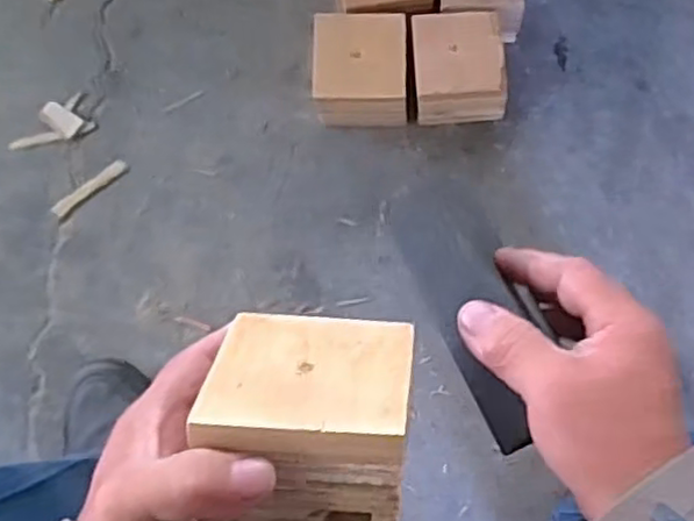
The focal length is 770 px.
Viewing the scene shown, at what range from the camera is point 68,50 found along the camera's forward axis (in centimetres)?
91.7

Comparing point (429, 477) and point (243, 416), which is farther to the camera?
point (429, 477)

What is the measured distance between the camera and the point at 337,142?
850mm

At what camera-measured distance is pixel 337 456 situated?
1.078 feet

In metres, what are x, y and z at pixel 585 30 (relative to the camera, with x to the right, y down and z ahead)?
(0.267, -0.257, 0.841)

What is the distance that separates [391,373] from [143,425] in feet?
0.386

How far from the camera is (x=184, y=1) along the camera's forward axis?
2.964 feet

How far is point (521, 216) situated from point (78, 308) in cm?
46.8

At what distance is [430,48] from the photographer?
0.785 metres

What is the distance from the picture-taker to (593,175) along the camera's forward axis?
0.810m

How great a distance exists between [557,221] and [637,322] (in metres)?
0.457

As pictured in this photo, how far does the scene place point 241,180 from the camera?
845 mm

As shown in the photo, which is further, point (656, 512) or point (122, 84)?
point (122, 84)

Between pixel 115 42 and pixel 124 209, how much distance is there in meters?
0.194

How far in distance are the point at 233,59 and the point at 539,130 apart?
346 millimetres

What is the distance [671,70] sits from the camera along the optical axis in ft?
2.680

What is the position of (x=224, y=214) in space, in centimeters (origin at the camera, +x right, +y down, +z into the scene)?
(-12.6, -4.8, 84.3)

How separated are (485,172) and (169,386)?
51.6 cm

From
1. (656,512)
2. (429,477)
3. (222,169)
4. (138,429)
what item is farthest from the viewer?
(222,169)

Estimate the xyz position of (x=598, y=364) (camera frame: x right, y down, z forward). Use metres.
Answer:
(0.108, 0.045, 0.319)

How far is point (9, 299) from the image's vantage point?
855mm

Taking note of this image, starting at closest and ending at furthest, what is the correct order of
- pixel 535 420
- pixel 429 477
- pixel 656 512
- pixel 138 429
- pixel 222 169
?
pixel 656 512
pixel 535 420
pixel 138 429
pixel 429 477
pixel 222 169

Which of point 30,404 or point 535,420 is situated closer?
point 535,420
